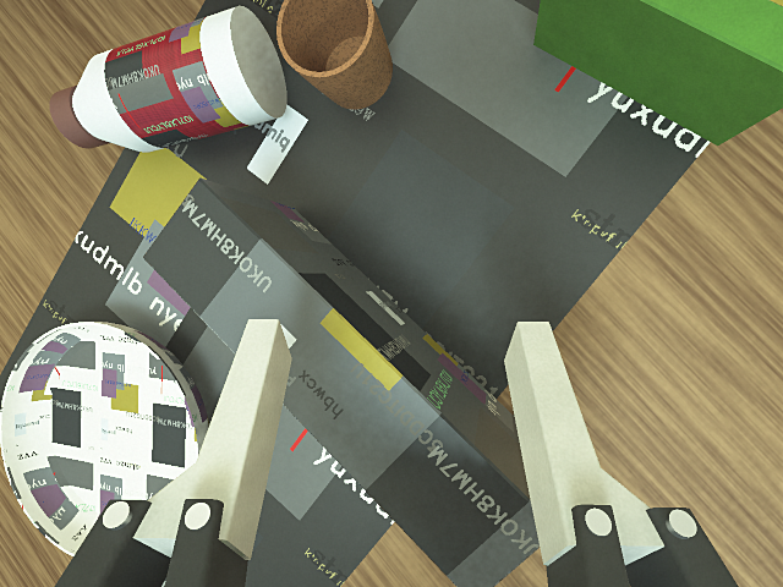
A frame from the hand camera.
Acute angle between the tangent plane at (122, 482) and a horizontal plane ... 0 degrees
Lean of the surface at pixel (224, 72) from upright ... 61 degrees
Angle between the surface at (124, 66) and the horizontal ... 7 degrees
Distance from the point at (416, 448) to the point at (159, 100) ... 18.9 centimeters
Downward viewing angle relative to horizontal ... 76 degrees
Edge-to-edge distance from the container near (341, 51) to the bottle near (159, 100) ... 1.8 centimeters
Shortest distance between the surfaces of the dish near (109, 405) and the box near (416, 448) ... 6.5 centimeters
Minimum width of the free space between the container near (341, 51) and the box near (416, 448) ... 5.5 centimeters
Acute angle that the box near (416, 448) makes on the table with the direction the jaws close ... 42 degrees
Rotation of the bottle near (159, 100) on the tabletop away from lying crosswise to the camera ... 8 degrees
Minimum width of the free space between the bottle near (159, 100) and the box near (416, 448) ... 4.0 centimeters
